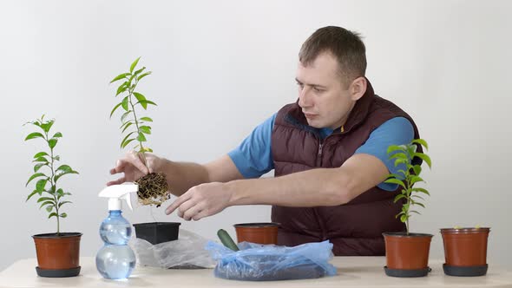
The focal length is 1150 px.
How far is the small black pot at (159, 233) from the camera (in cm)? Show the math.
Edges: (135, 234), (179, 231)
Real size ≈ 10.3 cm
Size in pixels = √((179 − 135)² + (234 − 231)²) = 44 px
Depth = focal length × real size ÷ size in pixels = 1150 × 10.3 ÷ 44 = 269.2 cm
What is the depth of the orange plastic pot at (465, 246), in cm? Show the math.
Edges: (440, 231), (490, 231)
Real size ≈ 10.7 cm
Size in pixels = 490 − 440 = 50 px
Depth = focal length × real size ÷ size in pixels = 1150 × 10.7 ÷ 50 = 246.1 cm
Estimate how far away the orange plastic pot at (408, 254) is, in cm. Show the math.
Edges: (383, 235), (432, 235)
Real size ≈ 10.5 cm
Size in pixels = 432 − 383 = 49 px
Depth = focal length × real size ÷ size in pixels = 1150 × 10.5 ÷ 49 = 246.4 cm
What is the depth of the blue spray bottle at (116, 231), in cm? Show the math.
Edges: (117, 184), (115, 280)
Real size ≈ 20.5 cm
Size in pixels = √((117 − 115)² + (280 − 184)²) = 96 px
Depth = focal length × real size ÷ size in pixels = 1150 × 20.5 ÷ 96 = 245.6 cm
